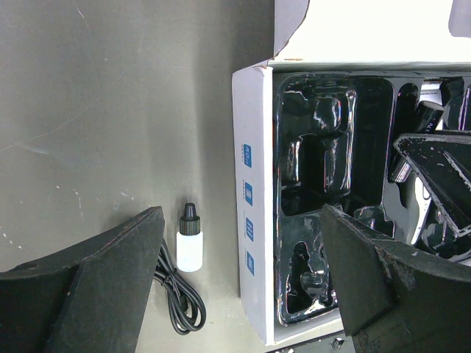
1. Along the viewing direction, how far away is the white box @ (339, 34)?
approximately 174 millimetres
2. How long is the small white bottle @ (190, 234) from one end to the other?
approximately 56 millimetres
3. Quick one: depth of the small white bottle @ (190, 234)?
approximately 222 millimetres
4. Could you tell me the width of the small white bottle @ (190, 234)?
approximately 20 millimetres
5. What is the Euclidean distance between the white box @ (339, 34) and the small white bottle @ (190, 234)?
approximately 172 millimetres
